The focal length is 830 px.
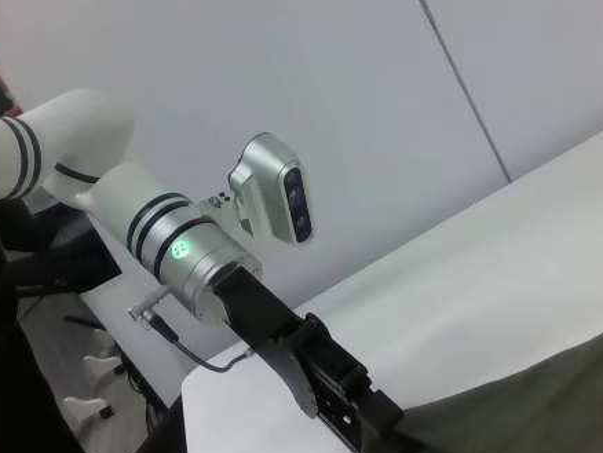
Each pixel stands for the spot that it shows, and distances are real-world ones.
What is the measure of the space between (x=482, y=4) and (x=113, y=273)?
102.9 centimetres

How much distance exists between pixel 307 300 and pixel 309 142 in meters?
0.169

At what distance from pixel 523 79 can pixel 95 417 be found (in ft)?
8.462

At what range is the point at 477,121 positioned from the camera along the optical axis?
879 mm

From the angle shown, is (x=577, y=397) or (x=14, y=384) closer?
(x=577, y=397)

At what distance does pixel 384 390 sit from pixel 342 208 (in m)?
0.307

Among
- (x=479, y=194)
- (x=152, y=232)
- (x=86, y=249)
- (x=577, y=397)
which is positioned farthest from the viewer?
(x=86, y=249)

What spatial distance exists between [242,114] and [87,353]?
9.361 ft

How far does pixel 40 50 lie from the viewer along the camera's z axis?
31.54 inches

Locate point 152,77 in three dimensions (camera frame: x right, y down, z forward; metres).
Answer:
(-0.149, -0.148, 0.822)

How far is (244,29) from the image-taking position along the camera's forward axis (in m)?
0.825

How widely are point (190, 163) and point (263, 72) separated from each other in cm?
11.8

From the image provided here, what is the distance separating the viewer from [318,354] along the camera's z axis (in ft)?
1.662

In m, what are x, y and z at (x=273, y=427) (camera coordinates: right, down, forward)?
(-0.022, 0.152, 0.638)

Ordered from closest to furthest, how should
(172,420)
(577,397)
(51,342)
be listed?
(577,397)
(172,420)
(51,342)

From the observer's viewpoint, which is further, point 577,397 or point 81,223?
point 81,223

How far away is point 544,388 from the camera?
1.542 ft

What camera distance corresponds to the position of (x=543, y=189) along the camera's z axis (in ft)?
2.648

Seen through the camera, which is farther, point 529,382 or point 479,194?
point 479,194

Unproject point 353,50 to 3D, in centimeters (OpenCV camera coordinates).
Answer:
(5.3, -17.9, 84.5)

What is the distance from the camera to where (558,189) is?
0.786 meters

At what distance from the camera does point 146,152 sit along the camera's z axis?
2.745 ft

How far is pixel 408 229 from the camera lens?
35.09 inches
